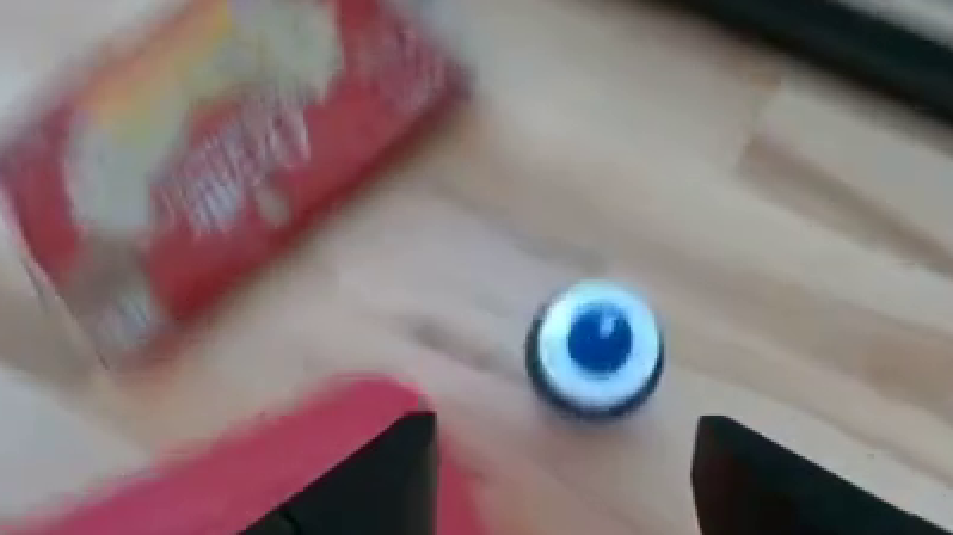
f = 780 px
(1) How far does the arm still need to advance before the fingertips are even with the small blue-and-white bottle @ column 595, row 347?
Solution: 6 cm.
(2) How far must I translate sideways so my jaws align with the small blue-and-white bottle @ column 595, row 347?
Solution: 1 cm to the right.
